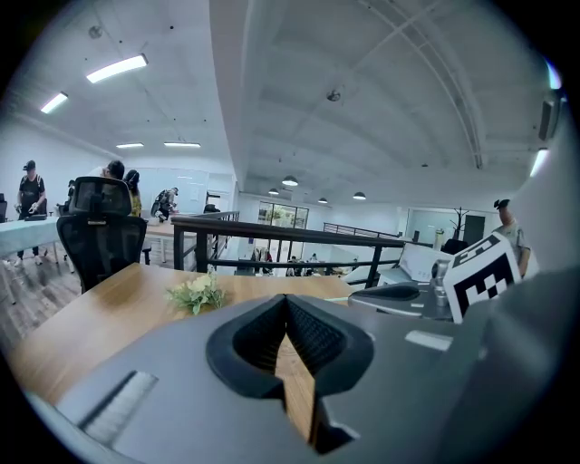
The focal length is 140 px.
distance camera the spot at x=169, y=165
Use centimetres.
The spot at x=169, y=165 sits 372.4 centimetres from the camera.
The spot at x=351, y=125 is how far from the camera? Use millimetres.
The spot at x=351, y=125 lies at roughly 2772 millimetres from the camera.
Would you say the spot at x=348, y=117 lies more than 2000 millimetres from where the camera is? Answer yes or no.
yes
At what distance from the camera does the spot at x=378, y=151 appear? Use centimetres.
Relative to the camera, the spot at x=378, y=151 sits at a depth of 352.0 centimetres.
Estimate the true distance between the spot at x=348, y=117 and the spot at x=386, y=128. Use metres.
Between the spot at x=348, y=117 and the spot at x=386, y=128, the distance is 1.031 metres.
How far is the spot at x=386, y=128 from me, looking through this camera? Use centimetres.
From where the picture was taken, the spot at x=386, y=128 is about 247.8 centimetres away.
